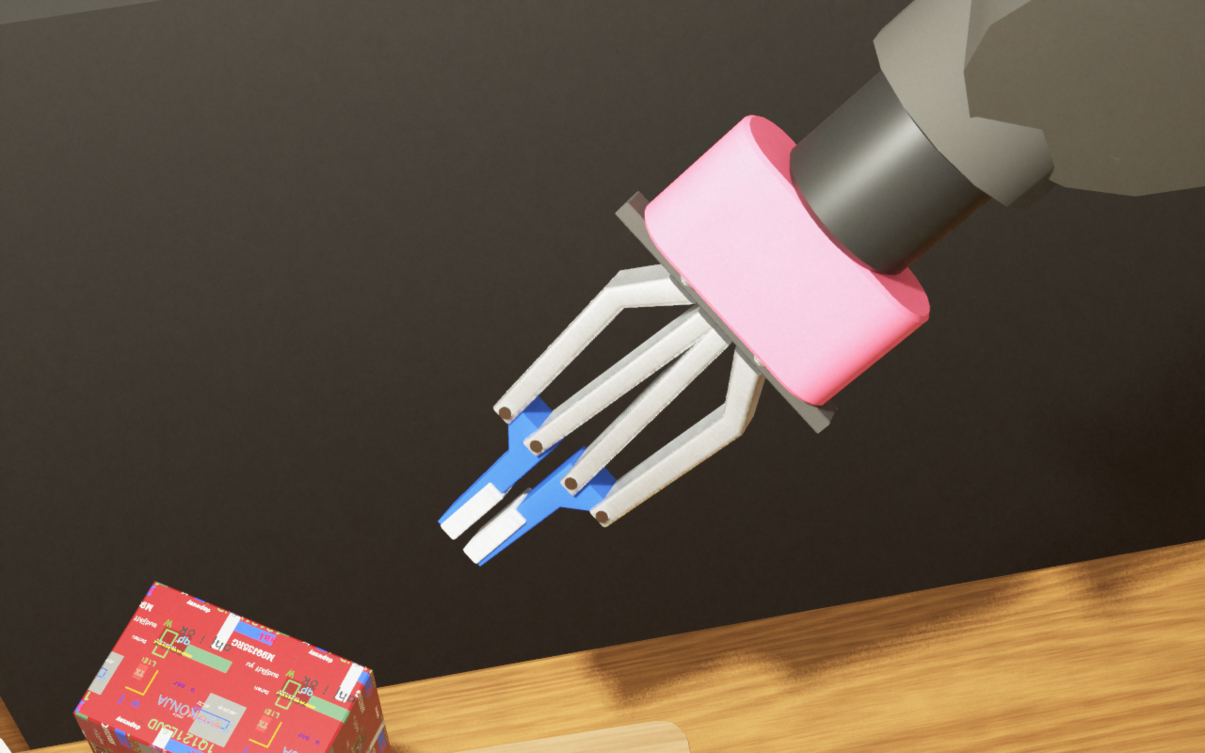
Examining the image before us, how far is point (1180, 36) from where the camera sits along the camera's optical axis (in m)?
0.592

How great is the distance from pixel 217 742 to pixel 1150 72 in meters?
0.408

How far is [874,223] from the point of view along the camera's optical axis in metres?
0.663

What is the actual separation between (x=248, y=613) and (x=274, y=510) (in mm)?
132

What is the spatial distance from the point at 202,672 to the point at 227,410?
0.496 meters

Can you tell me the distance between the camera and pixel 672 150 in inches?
46.37

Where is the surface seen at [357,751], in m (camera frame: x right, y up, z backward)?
(-0.092, -0.140, -0.837)

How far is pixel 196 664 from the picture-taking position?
2.692 feet

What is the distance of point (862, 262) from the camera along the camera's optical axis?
67.2cm

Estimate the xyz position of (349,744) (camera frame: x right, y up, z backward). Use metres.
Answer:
(-0.093, -0.136, -0.825)

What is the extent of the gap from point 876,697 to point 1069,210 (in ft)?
1.371

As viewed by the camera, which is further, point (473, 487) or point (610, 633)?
point (610, 633)

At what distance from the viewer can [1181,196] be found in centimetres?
130.4

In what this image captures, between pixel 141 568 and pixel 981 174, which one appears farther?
pixel 141 568

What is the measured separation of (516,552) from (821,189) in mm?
869

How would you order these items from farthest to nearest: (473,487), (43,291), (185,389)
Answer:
(185,389), (43,291), (473,487)

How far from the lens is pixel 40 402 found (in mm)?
1259

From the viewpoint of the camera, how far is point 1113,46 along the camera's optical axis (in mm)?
600

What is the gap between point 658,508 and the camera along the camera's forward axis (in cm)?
149.6

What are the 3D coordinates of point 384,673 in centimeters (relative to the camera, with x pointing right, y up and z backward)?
(-15.8, -21.5, -162.1)

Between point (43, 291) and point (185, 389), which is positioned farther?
point (185, 389)

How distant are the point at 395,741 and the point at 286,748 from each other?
178 mm

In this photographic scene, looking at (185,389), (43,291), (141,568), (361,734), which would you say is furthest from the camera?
(141,568)
